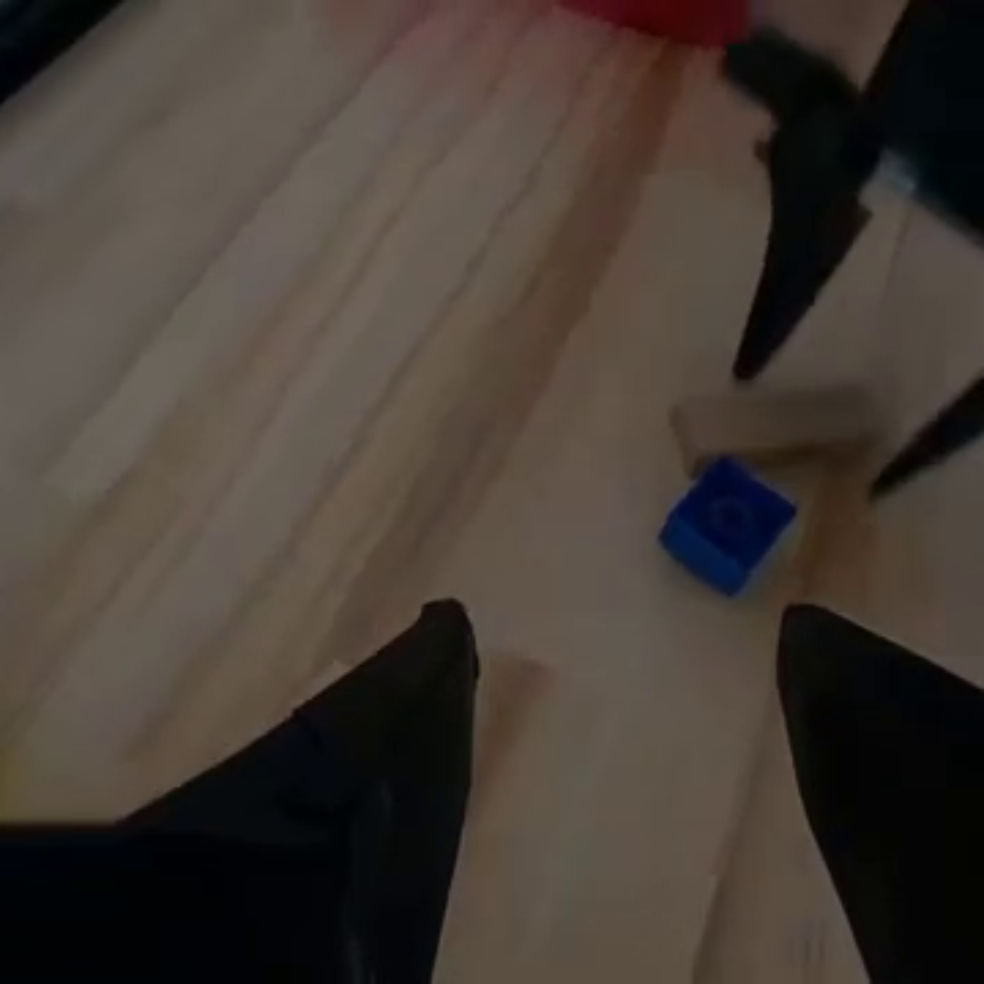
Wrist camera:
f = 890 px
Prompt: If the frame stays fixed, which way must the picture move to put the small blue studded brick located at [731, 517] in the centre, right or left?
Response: Left

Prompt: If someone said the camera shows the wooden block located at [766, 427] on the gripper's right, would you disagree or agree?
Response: Agree

